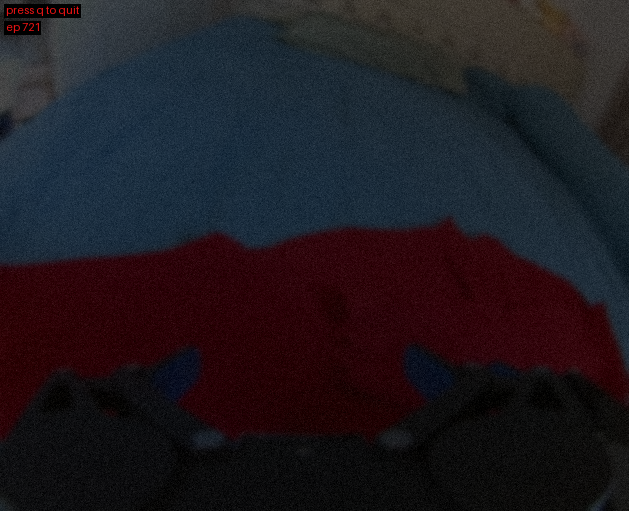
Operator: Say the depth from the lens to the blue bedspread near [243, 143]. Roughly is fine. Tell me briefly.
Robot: About 34 cm from the camera.
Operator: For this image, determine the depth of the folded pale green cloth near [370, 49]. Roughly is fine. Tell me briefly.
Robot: I'd say 86 cm.
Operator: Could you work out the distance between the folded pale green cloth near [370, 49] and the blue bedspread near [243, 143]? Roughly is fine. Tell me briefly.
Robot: Roughly 80 cm in a straight line.
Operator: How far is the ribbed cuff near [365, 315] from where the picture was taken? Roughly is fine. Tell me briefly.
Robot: Close to 21 cm.
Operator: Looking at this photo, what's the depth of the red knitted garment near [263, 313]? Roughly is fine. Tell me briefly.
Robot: Its depth is about 19 cm.
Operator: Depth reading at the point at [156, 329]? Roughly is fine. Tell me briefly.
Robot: Its depth is about 16 cm.
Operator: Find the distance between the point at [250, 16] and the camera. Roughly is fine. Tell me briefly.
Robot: Somewhere near 107 cm.
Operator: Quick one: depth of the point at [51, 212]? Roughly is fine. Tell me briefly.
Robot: I'd estimate 20 cm.
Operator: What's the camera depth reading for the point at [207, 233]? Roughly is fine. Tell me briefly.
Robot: Looks like 23 cm.
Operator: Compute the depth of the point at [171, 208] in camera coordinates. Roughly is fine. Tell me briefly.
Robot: Maybe 24 cm.
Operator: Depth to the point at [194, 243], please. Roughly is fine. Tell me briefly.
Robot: It's roughly 22 cm from the lens.
